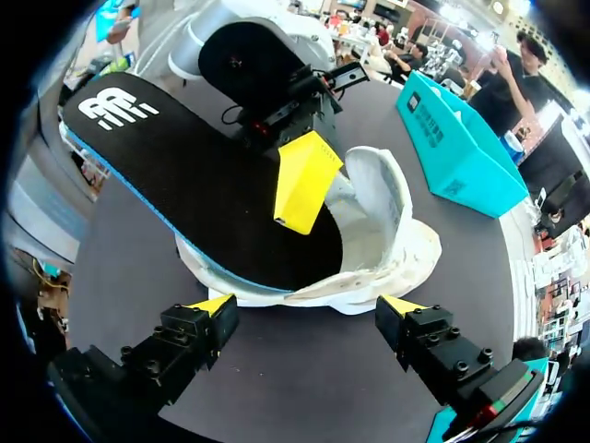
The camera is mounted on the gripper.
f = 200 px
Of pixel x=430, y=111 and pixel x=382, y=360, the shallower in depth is pixel x=382, y=360.
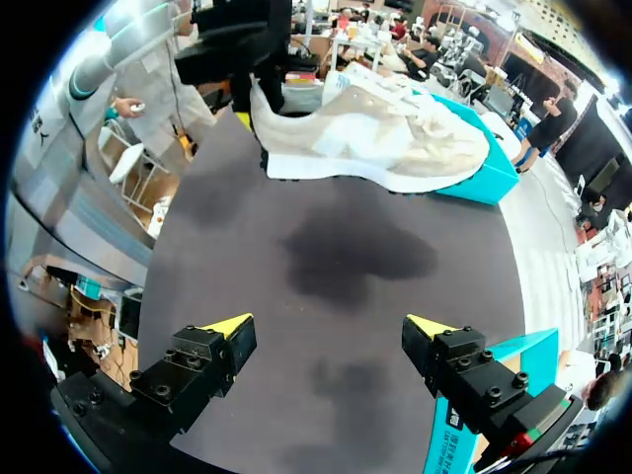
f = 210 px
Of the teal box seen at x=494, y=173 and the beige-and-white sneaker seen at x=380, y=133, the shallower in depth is the beige-and-white sneaker.
